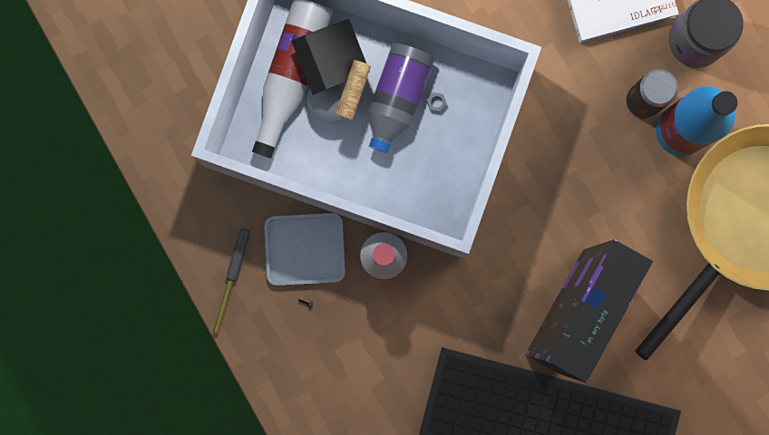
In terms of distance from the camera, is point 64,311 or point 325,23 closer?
point 325,23

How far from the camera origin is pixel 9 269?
3.090 meters

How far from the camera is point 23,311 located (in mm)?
3085

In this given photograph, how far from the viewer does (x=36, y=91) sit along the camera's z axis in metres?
3.112

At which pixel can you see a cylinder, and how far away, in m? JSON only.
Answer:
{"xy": [353, 90], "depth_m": 2.194}

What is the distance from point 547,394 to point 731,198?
0.395m

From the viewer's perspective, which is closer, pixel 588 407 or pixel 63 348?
pixel 588 407

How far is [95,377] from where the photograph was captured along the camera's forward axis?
3077mm

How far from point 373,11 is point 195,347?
1.066 m

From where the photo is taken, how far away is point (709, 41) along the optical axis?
217.7 centimetres

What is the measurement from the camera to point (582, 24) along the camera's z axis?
2.288 metres

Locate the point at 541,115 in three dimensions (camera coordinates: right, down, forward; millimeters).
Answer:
(231, -150, 2307)

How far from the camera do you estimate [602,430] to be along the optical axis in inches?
89.15

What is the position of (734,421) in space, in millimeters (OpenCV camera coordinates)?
(509, 297, 2279)

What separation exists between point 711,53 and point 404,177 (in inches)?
18.59

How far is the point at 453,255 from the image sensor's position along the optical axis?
2.289 meters

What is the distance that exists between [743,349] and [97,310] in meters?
1.349
